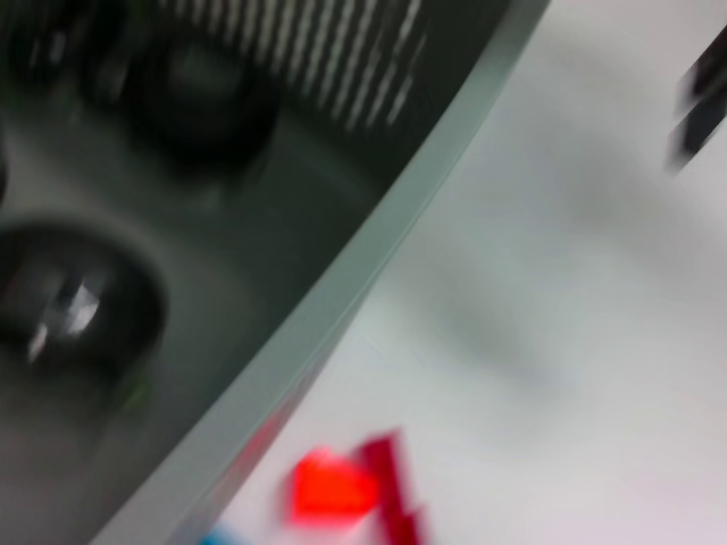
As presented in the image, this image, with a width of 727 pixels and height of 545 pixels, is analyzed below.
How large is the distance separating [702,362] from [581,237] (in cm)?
8.8

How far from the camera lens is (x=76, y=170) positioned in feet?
1.081

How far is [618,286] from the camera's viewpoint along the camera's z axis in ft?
1.216

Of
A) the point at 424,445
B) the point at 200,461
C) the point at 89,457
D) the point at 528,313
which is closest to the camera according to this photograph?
the point at 200,461

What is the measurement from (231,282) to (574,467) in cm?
17.8

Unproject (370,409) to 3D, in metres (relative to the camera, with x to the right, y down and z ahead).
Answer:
(0.006, 0.059, 0.308)

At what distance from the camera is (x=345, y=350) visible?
12.52 inches

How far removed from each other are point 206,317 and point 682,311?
24.9cm

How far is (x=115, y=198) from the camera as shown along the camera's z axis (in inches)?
12.87

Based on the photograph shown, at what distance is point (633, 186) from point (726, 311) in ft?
0.283

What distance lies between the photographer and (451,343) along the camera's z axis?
0.332 m

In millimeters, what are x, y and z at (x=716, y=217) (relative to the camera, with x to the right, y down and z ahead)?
(211, -35, 410)

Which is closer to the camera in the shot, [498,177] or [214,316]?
[214,316]

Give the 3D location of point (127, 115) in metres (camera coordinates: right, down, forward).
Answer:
(-0.112, -0.079, 0.341)

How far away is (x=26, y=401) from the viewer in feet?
0.895

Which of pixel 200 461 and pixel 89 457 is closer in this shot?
pixel 200 461

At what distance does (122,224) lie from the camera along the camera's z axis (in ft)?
1.054

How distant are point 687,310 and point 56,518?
31.8 centimetres

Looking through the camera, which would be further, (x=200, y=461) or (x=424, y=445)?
(x=424, y=445)

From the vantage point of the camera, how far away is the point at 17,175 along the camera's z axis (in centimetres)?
32.1

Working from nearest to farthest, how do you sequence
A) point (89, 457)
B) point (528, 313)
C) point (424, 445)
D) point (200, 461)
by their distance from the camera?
point (200, 461) → point (89, 457) → point (424, 445) → point (528, 313)

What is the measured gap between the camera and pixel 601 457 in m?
0.322

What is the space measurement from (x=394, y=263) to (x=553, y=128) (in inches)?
5.71
